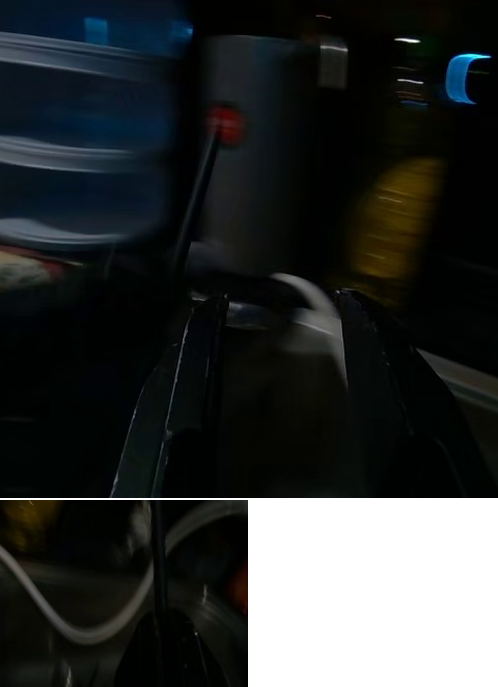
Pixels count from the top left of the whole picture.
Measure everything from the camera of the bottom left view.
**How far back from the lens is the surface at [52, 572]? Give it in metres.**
Estimated at 0.375 m.

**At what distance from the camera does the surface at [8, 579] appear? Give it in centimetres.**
Close to 31.9 cm.

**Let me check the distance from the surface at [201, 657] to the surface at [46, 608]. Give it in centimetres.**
The distance is about 31.4 cm.

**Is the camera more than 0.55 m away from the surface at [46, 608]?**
No

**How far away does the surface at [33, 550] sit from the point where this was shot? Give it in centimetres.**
Roughly 38.2 cm from the viewpoint.

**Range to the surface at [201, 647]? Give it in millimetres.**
78 mm.

